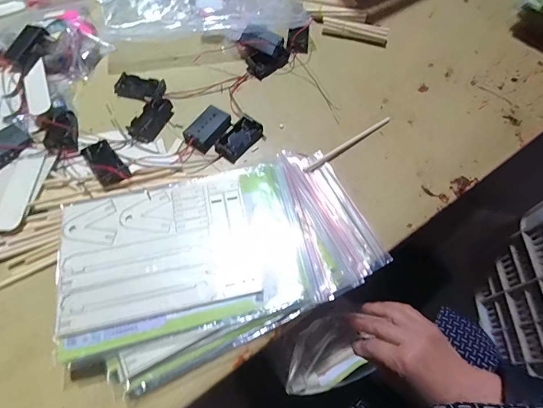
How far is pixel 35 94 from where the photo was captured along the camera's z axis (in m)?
0.44

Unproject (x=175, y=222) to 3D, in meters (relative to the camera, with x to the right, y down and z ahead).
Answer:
(-0.096, 0.019, 0.359)

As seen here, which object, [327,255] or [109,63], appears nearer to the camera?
[327,255]

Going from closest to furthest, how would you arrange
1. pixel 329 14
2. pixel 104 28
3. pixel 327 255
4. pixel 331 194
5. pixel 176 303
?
pixel 176 303 → pixel 327 255 → pixel 331 194 → pixel 104 28 → pixel 329 14

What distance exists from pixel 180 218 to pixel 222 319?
0.11 m

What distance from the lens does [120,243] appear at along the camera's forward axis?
34.9cm

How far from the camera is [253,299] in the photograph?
0.33 meters

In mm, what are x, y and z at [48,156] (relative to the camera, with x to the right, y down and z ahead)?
(-257, -55, 414)

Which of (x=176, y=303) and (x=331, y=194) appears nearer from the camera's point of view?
(x=176, y=303)

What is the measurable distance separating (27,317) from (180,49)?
387mm

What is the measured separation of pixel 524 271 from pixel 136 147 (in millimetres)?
691

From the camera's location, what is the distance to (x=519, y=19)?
1.820ft

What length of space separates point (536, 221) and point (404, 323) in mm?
415

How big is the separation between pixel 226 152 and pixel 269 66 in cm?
16.2

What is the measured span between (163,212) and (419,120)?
0.35 meters

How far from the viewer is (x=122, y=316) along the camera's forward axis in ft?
1.04

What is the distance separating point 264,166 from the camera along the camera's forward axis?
0.40m

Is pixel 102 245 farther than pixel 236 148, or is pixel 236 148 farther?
pixel 236 148

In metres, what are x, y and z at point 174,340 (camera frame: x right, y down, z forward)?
(-0.086, 0.120, 0.314)

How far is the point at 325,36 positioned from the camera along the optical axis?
0.54m

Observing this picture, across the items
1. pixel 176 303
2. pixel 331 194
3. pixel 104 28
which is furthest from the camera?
pixel 104 28

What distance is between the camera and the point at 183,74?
500 millimetres

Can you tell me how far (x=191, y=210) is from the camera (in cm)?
36.6
